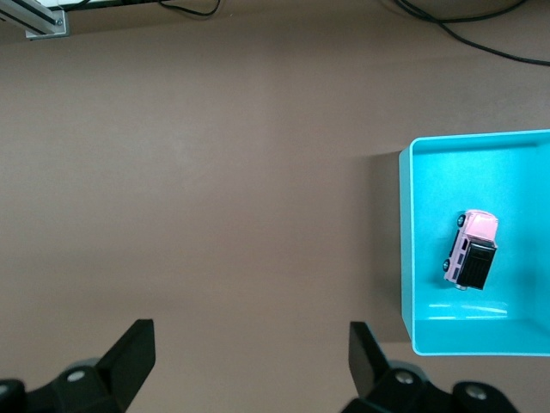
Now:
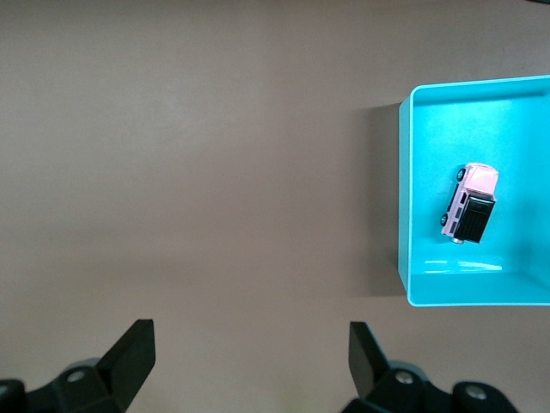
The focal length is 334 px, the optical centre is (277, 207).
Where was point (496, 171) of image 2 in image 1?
[495, 218]
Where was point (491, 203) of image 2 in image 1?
[493, 250]
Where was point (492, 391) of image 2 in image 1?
on the gripper
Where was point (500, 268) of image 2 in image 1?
[505, 315]
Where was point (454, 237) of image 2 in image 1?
[457, 283]
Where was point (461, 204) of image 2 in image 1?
[463, 250]
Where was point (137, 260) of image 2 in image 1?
[138, 301]
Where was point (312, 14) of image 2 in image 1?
[315, 69]
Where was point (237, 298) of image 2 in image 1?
[238, 342]
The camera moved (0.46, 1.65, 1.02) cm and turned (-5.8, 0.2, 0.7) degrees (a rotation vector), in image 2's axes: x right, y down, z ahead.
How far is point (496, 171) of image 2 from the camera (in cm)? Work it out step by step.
Match in image 1: (495, 218)
Lens distortion: small
Without the rotation = (495, 218) rotated by (5.8, -0.2, -0.7) degrees = (494, 182)
Parallax in y = 182 - 171 = 11 px
Pixels from centre = 182 - 207 = -25 px
Depth = (focal length × move down - pixels from centre × move ahead) / parallax = (334 × 1.65 - (-25) × 1.02) / 11 = (551.1 - (-25.5)) / 11 = 576.6 / 11 = 52.4 cm
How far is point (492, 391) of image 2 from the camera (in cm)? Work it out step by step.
Match in image 1: it moves with the camera, so can't triangulate
Estimated depth ≈ 9.5 cm
